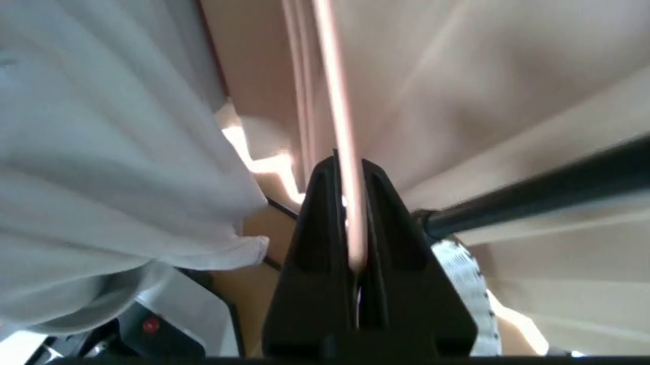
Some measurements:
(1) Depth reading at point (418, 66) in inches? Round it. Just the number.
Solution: 18
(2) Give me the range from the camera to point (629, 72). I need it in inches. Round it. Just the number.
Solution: 12
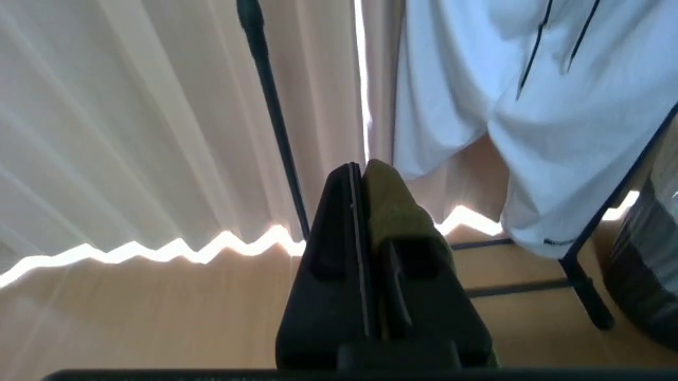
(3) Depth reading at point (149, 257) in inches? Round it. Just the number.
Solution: 52
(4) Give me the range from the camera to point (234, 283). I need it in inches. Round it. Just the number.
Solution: 48
